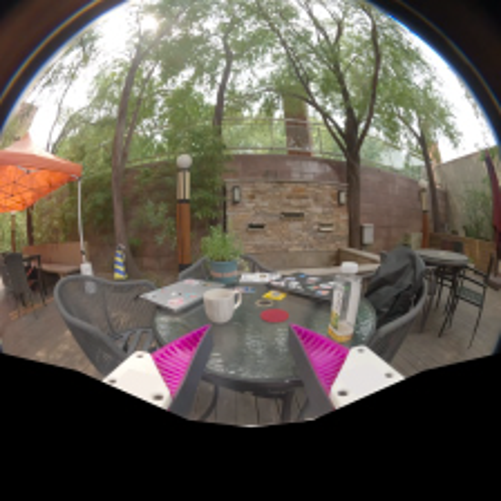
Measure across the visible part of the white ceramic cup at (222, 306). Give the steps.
Real span ~ 9.8 cm
Edges: (204, 306), (238, 306)
Span in pixels = 238 - 204 = 34 px
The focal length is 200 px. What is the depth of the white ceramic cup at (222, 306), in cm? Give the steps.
Depth = focal length * real span / span in pixels = 200 * 9.8 / 34 = 57.6 cm
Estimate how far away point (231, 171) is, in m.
3.432
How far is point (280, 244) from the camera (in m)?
3.662
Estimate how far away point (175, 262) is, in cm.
324.0
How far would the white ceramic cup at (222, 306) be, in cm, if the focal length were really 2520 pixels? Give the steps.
Depth = focal length * real span / span in pixels = 2520 * 9.8 / 34 = 726.4 cm
